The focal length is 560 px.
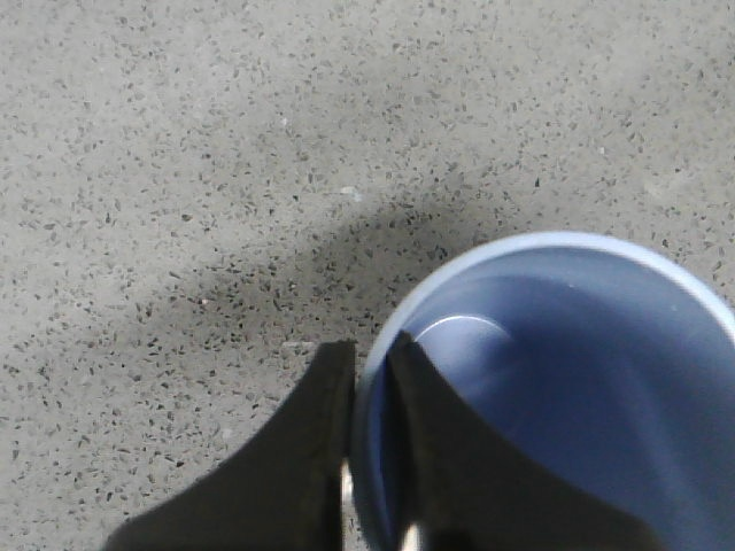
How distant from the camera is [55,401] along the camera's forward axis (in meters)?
0.193

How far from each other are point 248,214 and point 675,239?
0.158m

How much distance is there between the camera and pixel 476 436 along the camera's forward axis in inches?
2.99

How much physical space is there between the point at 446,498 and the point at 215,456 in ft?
0.501

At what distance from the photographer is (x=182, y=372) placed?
19.6cm

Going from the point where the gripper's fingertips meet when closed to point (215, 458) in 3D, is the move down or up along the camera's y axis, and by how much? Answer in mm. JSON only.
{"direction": "down", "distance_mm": 37}

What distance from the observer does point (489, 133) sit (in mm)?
214

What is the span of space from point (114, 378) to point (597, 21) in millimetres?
222

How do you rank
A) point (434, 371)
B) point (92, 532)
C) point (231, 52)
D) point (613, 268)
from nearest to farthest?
point (434, 371) < point (613, 268) < point (92, 532) < point (231, 52)

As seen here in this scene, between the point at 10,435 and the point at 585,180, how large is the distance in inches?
8.68

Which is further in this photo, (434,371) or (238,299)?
(238,299)

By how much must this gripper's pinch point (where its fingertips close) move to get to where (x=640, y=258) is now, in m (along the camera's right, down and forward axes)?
(0.057, -0.032, 0.002)

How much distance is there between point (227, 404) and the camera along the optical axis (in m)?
0.196

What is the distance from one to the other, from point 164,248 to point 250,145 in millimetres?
48

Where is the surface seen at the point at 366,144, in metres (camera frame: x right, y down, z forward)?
(-0.001, -0.040, 0.211)

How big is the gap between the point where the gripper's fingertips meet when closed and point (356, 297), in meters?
0.088

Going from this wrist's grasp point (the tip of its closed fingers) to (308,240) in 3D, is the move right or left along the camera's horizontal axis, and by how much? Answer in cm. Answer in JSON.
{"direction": "left", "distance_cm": 2.1}

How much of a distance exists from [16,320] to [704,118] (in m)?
0.262

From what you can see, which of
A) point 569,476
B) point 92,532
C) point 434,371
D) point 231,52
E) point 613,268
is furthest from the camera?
point 231,52

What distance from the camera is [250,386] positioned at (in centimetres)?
19.7

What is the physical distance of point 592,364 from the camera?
0.149 m

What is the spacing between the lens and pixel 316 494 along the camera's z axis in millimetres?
62

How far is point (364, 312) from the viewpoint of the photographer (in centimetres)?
20.2

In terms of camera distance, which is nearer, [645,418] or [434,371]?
[434,371]

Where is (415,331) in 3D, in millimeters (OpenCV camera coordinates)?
(15, 25, 179)

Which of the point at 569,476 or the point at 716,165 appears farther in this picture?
the point at 716,165

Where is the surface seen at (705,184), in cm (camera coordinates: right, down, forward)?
(12.8, -2.6, 21.6)
